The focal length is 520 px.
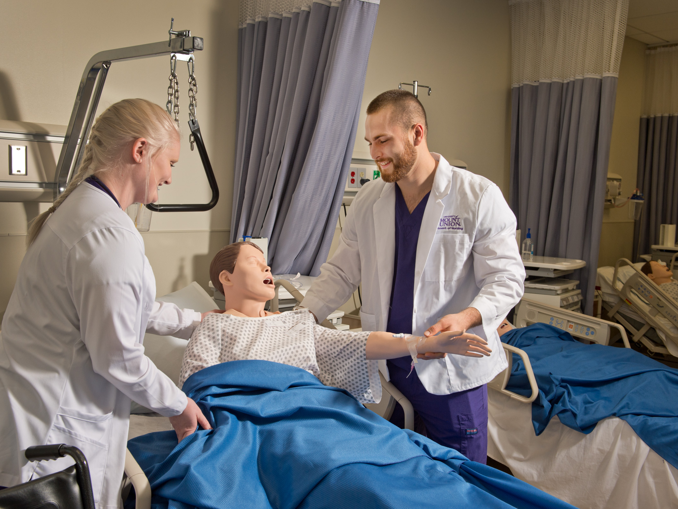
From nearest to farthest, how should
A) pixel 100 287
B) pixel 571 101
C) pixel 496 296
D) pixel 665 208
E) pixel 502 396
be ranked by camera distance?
pixel 100 287, pixel 496 296, pixel 502 396, pixel 571 101, pixel 665 208

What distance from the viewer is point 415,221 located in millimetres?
1898

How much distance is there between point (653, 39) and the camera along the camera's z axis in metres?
5.69

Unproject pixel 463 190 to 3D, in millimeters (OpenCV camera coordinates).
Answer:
(440, -226, 1832)

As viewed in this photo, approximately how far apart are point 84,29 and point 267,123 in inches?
36.8

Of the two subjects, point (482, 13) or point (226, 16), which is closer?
point (226, 16)

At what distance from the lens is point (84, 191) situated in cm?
113

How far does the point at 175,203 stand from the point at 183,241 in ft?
0.73

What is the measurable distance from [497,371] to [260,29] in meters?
2.08

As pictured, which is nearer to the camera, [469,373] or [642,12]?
[469,373]

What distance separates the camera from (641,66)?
5929mm

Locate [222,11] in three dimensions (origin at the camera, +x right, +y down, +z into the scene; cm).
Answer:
(-64, -132, 281)

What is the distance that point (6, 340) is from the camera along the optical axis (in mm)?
1123

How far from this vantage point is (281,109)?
265 centimetres

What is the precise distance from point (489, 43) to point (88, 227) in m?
4.25

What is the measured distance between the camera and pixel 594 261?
397 centimetres

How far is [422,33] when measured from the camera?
3.91 m

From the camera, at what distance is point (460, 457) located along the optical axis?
143cm

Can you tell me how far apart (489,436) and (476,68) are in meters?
3.13

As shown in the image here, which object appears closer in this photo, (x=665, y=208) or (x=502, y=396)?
(x=502, y=396)

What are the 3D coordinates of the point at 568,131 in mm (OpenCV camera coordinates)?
(1829, -979, 4157)

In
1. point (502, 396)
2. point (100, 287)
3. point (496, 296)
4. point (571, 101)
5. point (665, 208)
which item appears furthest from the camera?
point (665, 208)

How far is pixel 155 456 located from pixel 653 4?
533 centimetres
